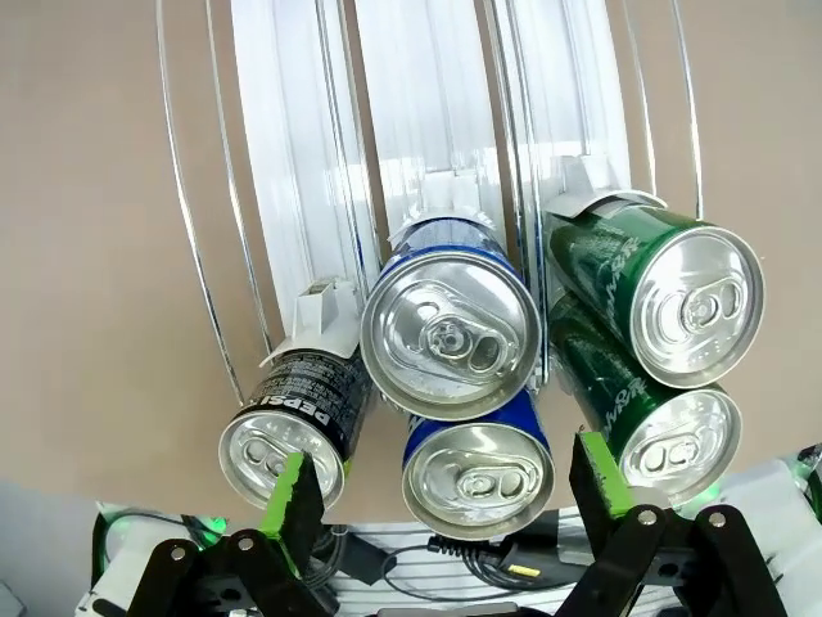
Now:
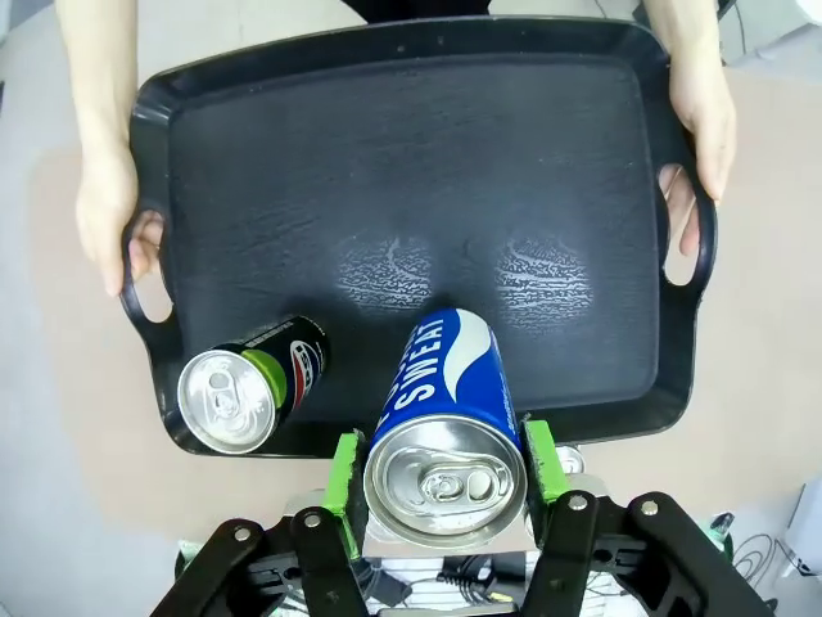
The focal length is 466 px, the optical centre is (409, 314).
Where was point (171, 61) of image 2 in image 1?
out of view
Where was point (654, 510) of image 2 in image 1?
on the gripper
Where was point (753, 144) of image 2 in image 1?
out of view
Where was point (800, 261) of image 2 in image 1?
out of view
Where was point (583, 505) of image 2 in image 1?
on the gripper
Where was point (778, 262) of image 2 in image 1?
out of view
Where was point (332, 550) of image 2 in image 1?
on the gripper
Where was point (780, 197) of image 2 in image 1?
out of view
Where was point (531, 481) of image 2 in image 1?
on the gripper
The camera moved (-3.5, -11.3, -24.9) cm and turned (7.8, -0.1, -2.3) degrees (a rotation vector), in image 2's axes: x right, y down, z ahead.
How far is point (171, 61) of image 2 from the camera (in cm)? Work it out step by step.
Same point in image 1: out of view, so can't triangulate
Depth by eye ≈ 127.5 cm
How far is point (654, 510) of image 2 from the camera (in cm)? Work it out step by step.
Same point in image 1: it moves with the camera, so can't triangulate
Depth by eye ≈ 9.0 cm
